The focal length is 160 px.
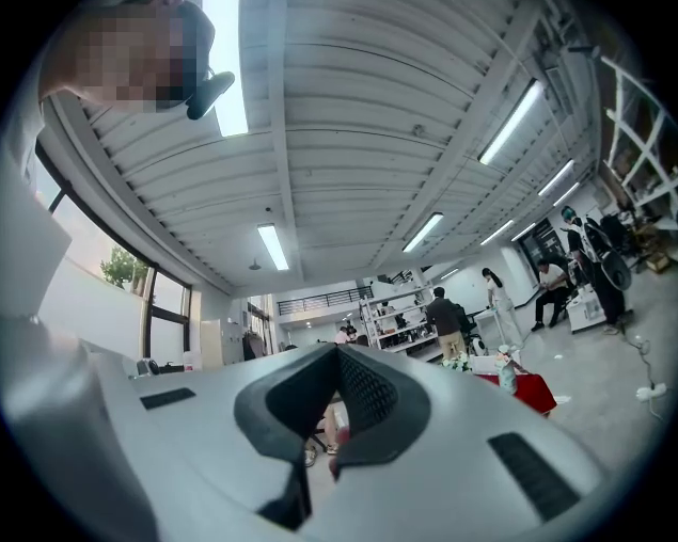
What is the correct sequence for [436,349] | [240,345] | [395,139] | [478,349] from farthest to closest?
[436,349] > [240,345] > [478,349] > [395,139]

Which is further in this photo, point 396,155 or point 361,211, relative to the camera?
point 361,211

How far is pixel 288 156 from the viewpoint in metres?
1.328

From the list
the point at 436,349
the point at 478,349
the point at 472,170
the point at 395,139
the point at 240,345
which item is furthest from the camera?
the point at 436,349

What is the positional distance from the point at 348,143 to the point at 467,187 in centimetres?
232.9

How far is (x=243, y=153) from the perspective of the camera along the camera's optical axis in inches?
45.22

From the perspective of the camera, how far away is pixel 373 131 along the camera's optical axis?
4.103ft

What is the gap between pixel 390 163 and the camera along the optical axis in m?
1.642

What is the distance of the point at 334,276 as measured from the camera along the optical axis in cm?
428.4

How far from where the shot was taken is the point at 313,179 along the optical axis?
165.8cm

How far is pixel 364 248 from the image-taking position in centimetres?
346.5

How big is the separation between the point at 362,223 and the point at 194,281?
3.270 m

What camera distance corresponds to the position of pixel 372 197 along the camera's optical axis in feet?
6.952

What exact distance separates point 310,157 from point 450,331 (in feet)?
10.692

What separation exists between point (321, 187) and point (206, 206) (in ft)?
4.664

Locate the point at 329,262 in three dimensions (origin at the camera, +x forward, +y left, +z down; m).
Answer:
(3.739, 0.224, -0.187)

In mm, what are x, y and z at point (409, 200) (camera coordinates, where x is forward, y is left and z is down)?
(2295, -1118, -1122)

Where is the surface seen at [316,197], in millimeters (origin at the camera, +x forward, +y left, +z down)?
(1917, 286, -928)

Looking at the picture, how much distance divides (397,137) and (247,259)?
3.002m

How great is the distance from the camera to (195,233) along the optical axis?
5.919ft

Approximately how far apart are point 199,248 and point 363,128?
2809 millimetres

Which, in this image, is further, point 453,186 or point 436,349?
point 436,349

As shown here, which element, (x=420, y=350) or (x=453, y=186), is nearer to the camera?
(x=453, y=186)
